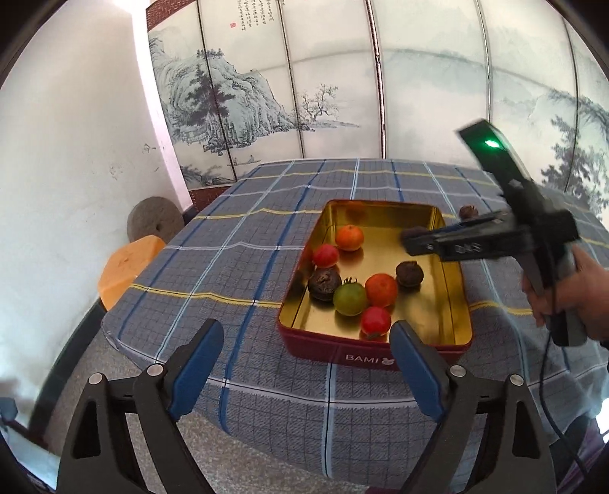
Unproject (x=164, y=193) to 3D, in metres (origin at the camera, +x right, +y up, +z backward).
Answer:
(-1.089, 0.496, -1.524)

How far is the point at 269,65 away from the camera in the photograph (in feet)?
3.052

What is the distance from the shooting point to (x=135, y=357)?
9.46 inches

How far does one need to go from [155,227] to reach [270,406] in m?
1.613

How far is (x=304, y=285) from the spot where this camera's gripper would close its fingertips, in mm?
144

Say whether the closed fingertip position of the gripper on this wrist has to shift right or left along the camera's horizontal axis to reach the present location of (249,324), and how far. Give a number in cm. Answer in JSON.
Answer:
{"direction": "left", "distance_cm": 6.4}

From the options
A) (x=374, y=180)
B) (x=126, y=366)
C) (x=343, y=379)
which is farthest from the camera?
(x=126, y=366)

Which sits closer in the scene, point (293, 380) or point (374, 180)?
point (293, 380)

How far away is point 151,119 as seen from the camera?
122.1cm

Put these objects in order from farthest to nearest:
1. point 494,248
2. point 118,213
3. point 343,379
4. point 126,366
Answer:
point 118,213 → point 126,366 → point 343,379 → point 494,248

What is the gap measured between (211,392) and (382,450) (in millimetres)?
171

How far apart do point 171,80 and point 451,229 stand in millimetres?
1759

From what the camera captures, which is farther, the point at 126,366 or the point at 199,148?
the point at 199,148

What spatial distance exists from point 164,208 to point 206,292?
4.915 feet

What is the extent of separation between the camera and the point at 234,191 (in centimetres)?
58.8

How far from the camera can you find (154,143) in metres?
1.318

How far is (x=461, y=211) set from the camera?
0.360 meters

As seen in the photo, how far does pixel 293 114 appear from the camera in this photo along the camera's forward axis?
3.607ft

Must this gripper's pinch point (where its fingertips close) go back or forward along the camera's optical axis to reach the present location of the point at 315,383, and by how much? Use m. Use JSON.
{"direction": "forward", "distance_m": 0.063}

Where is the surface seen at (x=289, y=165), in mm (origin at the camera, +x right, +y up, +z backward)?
(-49, 285, -689)

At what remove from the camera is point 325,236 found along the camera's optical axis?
0.347 m

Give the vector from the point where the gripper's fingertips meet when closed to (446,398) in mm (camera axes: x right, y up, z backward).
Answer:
(46, -12, 75)

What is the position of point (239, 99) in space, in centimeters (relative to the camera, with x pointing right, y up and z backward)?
(-38.3, 91.6, -109.2)

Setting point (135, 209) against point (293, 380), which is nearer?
point (293, 380)

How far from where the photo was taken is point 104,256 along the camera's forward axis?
1.088 meters

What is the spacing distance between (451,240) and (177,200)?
1.958 meters

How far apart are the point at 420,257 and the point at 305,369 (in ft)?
0.707
